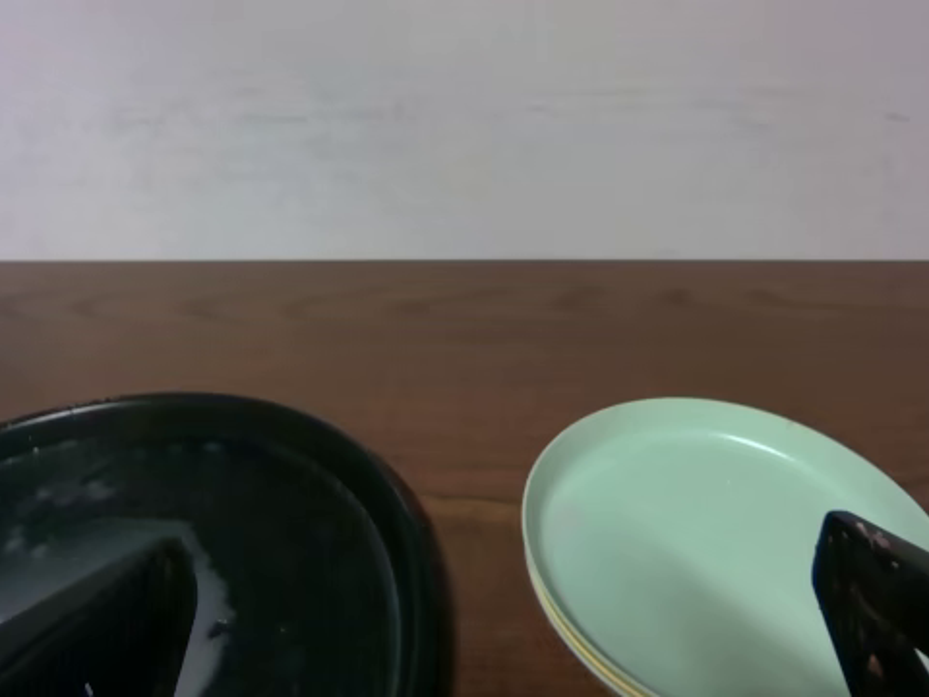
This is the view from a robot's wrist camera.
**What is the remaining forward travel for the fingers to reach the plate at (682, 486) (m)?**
0.200 metres

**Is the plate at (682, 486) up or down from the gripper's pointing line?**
down

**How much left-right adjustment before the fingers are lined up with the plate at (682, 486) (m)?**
right by 0.103 metres

